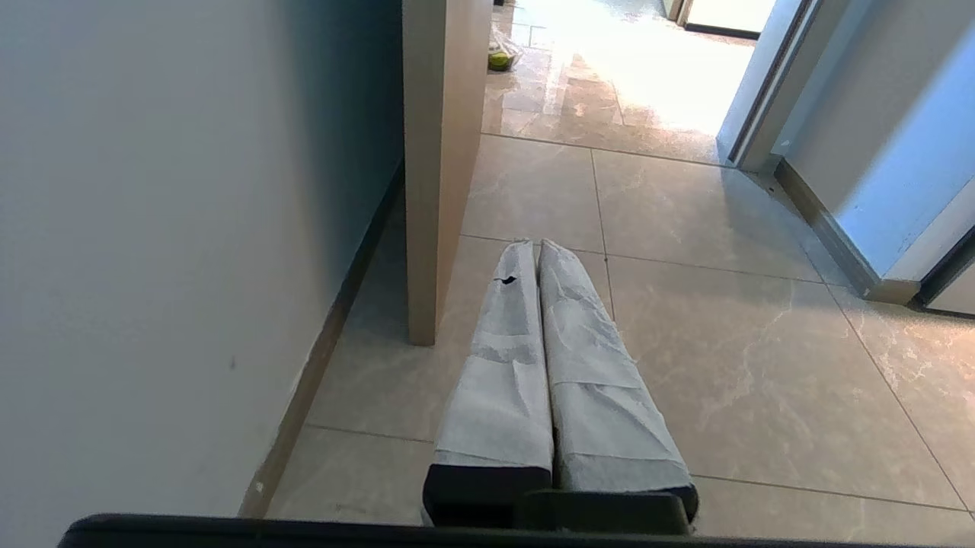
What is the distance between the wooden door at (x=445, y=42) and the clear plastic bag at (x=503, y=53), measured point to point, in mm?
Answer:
~1748 mm
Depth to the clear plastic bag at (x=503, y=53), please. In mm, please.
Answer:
~2216 mm
